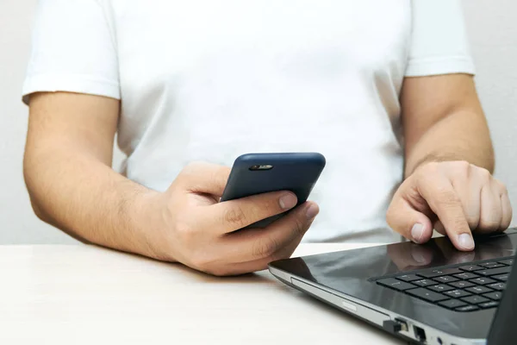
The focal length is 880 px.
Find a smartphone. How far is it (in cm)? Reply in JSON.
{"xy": [273, 177], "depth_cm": 73.1}
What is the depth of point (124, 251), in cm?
94.4
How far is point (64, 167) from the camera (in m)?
1.07
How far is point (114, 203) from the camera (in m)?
0.97
